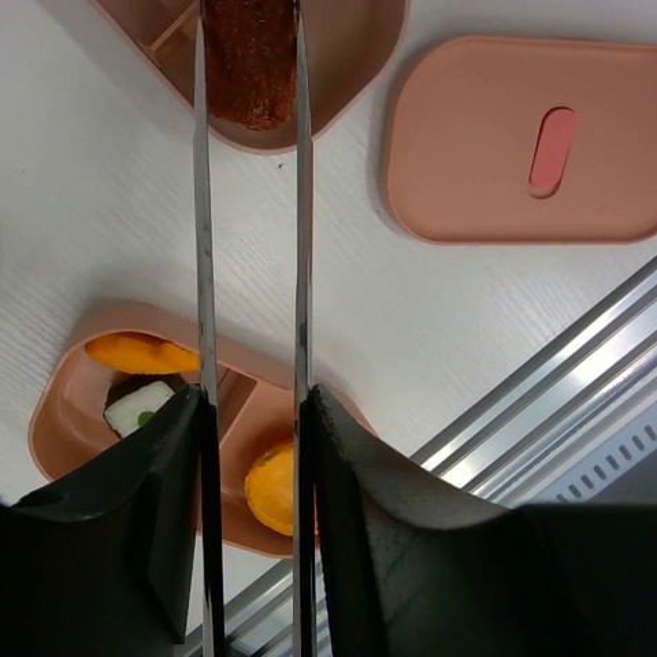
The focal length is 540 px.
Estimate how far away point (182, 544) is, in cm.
10.3
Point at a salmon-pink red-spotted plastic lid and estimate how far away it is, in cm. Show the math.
Location: (527, 140)
Opposite edges: (533, 40), (533, 241)
Apparent size = 241 − 40 = 201 px
Actual size ≈ 10.3 cm
Depth = focal length × actual size ÷ apparent size = 540 × 10.3 ÷ 201 = 27.7 cm
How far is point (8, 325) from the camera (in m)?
0.279
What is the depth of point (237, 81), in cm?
16.0
